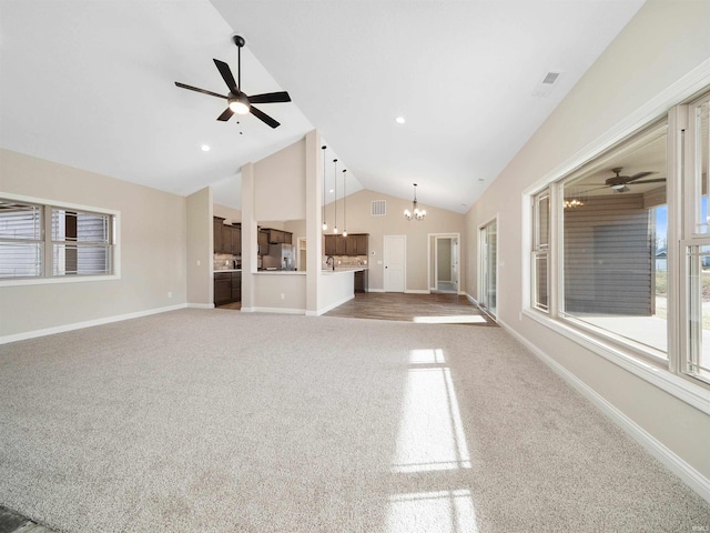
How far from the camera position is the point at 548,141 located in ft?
10.1

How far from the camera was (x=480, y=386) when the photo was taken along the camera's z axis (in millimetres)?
2605

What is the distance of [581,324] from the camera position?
2744mm

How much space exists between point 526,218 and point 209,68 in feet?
15.4

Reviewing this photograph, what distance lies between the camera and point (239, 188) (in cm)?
772

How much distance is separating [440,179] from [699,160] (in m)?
5.02

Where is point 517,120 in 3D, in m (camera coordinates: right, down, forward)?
(1.88, -1.69, 3.29)

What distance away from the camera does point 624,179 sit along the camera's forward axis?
243 centimetres

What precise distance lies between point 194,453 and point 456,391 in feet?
6.67

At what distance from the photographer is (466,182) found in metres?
6.11

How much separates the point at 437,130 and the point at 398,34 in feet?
5.84

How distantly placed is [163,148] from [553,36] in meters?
5.63

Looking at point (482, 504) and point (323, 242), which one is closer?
point (482, 504)

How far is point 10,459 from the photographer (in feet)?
5.41

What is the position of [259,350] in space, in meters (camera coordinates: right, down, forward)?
(-1.26, 1.10, 3.72)

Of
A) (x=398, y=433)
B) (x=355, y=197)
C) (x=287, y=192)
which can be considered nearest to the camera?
(x=398, y=433)

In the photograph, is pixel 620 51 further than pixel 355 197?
No

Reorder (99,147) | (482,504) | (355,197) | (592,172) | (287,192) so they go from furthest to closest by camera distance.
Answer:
1. (355,197)
2. (287,192)
3. (99,147)
4. (592,172)
5. (482,504)

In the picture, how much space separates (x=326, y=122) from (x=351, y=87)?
5.08ft

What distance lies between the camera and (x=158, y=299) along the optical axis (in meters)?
6.49

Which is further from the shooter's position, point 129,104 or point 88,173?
point 88,173

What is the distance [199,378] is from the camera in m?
2.82

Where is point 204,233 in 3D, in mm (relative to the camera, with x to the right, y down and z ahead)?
(-3714, -809, 7016)
